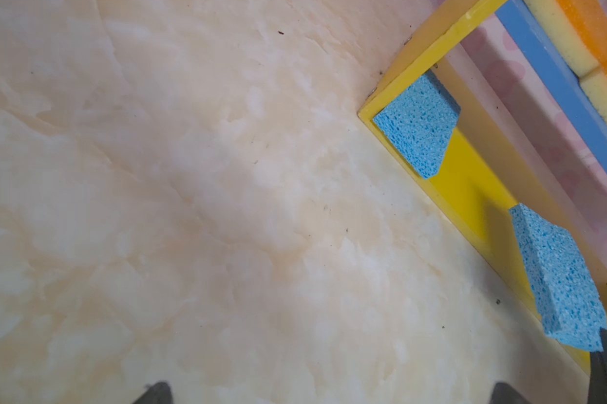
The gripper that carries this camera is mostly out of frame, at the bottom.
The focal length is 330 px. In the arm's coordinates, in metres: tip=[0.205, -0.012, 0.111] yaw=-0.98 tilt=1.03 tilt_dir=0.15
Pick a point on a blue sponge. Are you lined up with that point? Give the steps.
Blue sponge: at (571, 311)
Spot straight below the gripper: (209, 390)
Offset right in the image: about 0.257 m
Offset up in the image: about 0.048 m
Image right, in the arm's axes = (cos(yaw), sin(yaw)) = (cos(-0.98), sin(-0.98)) = (0.557, -0.830)
Image up, in the arm's axes = (-sin(yaw), cos(yaw)) = (0.830, 0.557)
Move = offset right * image right + offset up * image up = 0.257 * (0.557, -0.830) + 0.048 * (0.830, 0.557) = (0.183, -0.187) m
Goal = tip + move = (0.205, -0.012) + (0.183, -0.187) = (0.388, -0.199) m
Distance to move = sqrt(0.183^2 + (-0.187)^2) = 0.262 m
Lined up (within 0.02 m)? 0.262 >= 0.02, so no
